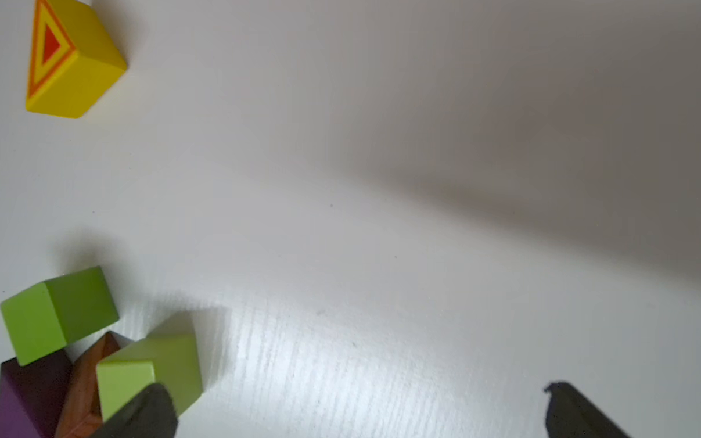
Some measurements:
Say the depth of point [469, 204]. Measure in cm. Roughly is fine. 17 centimeters
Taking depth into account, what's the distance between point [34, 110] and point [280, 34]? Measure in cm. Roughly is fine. 12 centimeters
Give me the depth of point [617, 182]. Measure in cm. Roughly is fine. 16 centimeters
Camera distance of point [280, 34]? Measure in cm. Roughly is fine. 18 centimeters
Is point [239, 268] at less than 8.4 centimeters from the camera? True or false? false
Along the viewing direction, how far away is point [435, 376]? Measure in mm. 181 millimeters
